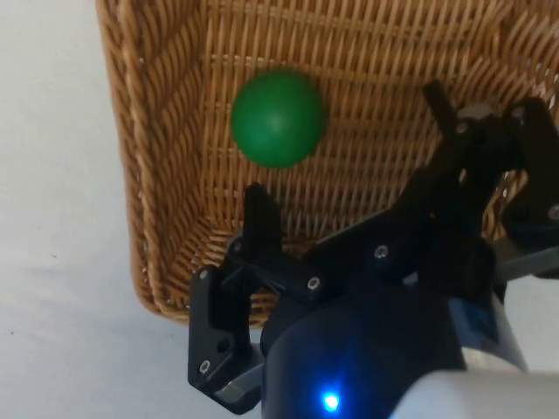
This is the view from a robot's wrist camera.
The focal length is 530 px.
depth from camera for the green ball at (278, 118)
Answer: 0.237 m
Looking at the green ball at (278, 118), how wide is it?
Answer: 0.045 m
Please report the distance between the lens and the wicker basket at (167, 219).
Answer: 0.270 m
